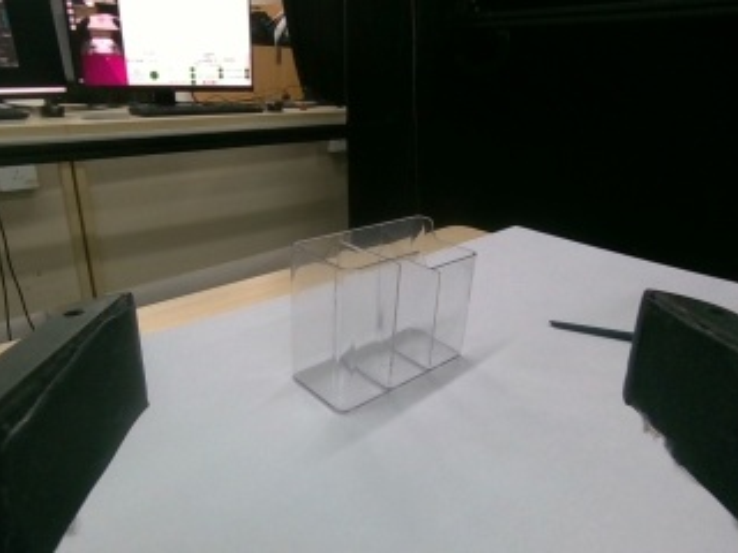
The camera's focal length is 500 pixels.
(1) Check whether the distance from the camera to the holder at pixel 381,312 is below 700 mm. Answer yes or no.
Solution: Yes.
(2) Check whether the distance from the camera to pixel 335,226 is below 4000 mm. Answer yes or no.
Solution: Yes.
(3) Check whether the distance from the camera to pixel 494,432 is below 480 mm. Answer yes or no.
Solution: Yes.
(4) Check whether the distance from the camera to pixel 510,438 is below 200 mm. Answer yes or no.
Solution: No.
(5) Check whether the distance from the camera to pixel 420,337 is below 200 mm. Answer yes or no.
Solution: No.
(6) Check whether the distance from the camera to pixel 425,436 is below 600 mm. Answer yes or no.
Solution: Yes.
